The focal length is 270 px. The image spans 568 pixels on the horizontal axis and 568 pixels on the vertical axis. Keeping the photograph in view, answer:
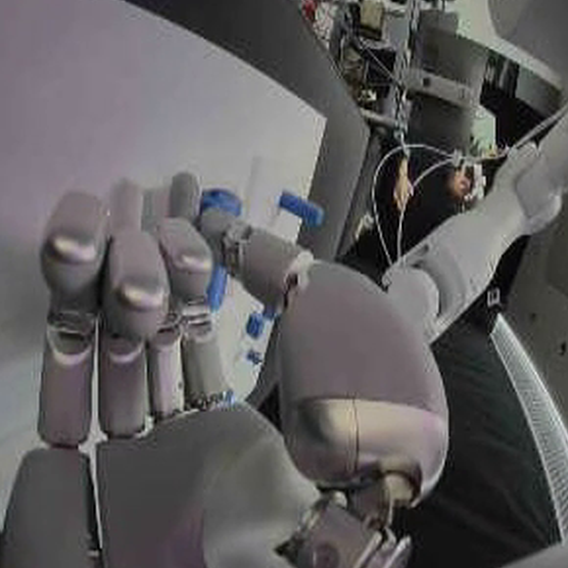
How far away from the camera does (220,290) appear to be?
162 millimetres

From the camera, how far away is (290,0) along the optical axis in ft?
0.552

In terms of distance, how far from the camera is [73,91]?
0.067 metres

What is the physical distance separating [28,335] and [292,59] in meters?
0.254

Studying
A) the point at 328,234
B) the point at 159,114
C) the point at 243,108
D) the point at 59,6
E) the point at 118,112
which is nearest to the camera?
the point at 59,6

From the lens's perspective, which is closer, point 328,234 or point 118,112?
point 118,112

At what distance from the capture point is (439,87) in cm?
96.4

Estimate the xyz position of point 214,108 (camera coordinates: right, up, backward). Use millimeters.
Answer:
(-40, 85, -141)

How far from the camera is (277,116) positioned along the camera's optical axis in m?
0.209

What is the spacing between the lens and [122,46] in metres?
0.077

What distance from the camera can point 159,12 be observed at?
85 millimetres

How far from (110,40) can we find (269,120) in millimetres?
142

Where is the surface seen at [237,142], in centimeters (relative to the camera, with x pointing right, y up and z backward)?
(-3.1, 8.1, -17.3)

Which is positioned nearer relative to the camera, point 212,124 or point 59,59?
point 59,59

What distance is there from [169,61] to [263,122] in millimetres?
101

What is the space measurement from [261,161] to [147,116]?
11.7 centimetres

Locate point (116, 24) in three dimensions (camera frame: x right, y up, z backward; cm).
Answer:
(-6.5, 8.6, -7.1)

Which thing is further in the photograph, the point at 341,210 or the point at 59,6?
the point at 341,210

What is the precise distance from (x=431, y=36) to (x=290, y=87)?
4.222 ft

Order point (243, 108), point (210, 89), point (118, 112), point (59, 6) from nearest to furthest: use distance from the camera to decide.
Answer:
point (59, 6) < point (118, 112) < point (210, 89) < point (243, 108)

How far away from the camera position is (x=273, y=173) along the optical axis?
23.6 cm

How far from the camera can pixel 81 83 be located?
0.069 metres

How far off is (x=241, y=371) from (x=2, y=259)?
1.079 ft
